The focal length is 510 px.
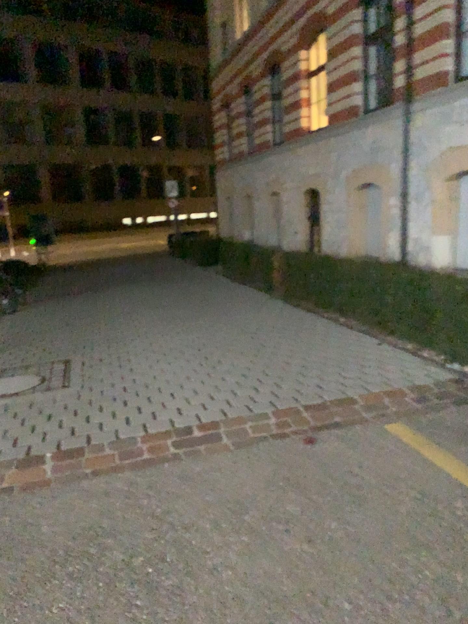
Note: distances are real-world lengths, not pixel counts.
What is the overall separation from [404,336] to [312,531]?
117 inches

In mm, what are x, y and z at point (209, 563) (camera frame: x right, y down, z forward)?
(-104, 1146, 2264)

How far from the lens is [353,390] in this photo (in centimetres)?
411

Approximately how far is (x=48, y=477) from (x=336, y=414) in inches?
78.7

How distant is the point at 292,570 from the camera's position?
85.9 inches

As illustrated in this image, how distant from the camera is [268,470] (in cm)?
304

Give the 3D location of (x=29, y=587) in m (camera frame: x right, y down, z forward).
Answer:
(-0.88, 1.23, 2.21)

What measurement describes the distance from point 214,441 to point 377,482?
1158 mm

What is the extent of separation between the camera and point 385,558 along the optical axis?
87.0 inches

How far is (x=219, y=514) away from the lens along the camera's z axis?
262cm

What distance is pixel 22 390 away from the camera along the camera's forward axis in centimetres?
473

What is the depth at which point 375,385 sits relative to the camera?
4.16 meters

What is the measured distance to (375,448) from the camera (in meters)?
3.20

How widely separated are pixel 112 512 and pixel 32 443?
1211 millimetres

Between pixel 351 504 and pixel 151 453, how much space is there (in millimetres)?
1381

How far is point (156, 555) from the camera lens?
2.34 metres

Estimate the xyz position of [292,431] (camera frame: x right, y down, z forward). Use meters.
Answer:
(0.41, 0.88, 3.54)
